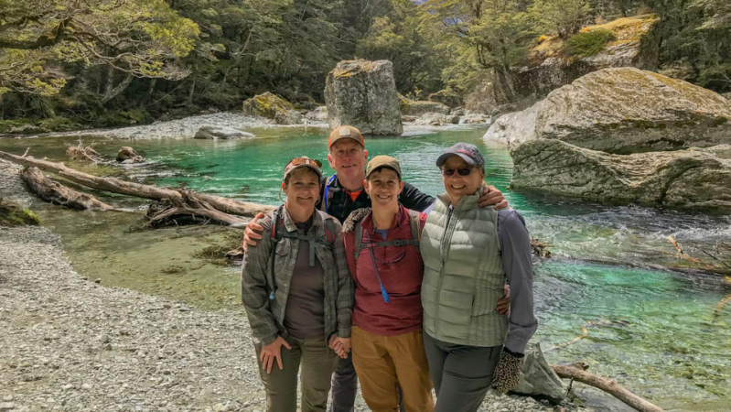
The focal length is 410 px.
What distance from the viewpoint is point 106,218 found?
9891mm

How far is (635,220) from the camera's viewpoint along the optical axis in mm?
9156

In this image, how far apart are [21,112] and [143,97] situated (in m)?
10.0

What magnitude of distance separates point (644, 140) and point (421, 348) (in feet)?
40.3

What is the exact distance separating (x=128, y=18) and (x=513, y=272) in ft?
42.8

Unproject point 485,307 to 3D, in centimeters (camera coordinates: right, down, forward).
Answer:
(66, 56, 229)

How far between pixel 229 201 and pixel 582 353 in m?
8.44

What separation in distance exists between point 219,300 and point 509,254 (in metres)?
4.53

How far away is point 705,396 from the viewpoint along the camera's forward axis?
3.67 meters

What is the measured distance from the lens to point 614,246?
7801 millimetres

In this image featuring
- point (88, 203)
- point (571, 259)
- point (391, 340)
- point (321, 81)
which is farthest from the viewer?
point (321, 81)

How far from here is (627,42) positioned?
2119 cm

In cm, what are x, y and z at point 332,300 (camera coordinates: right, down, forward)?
(-20, 59, 257)

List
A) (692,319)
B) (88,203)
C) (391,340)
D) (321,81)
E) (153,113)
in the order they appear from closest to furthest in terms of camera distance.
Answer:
(391,340) < (692,319) < (88,203) < (153,113) < (321,81)

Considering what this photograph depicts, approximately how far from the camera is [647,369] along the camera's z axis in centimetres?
408

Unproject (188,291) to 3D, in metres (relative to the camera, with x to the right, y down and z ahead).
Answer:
(-2.54, 1.23, 5.93)

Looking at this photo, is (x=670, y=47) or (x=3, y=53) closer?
(x=3, y=53)

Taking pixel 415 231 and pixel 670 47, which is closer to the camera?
pixel 415 231

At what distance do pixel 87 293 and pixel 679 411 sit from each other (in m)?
6.76

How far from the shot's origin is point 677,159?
954cm

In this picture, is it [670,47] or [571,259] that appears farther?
[670,47]

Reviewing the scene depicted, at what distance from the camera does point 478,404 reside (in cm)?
240

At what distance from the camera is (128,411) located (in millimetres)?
3260
